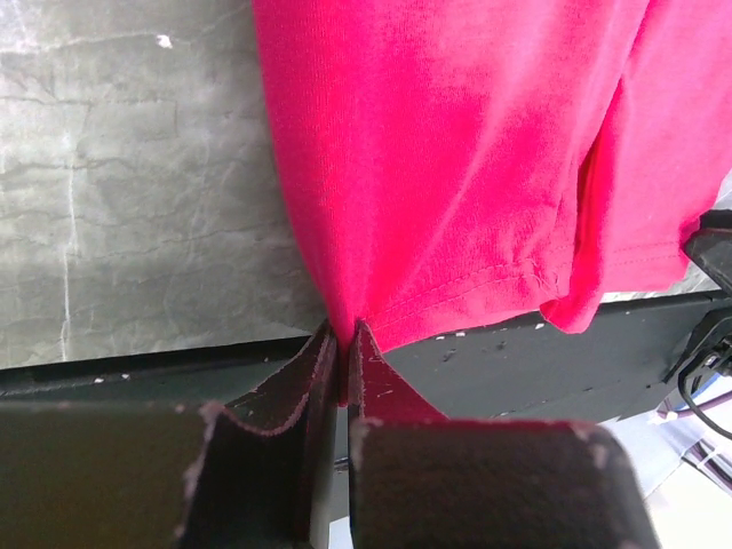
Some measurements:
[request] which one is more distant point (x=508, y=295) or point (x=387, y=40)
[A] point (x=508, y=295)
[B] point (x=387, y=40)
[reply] [A]
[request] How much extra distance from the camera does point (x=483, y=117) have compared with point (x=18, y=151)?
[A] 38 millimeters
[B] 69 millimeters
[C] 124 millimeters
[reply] [A]
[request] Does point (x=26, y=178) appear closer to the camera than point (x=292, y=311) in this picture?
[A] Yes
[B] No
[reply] [A]
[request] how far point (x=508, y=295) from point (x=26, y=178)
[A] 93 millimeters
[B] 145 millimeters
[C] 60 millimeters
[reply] [B]
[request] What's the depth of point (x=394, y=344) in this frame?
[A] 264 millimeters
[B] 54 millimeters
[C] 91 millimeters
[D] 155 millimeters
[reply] [D]
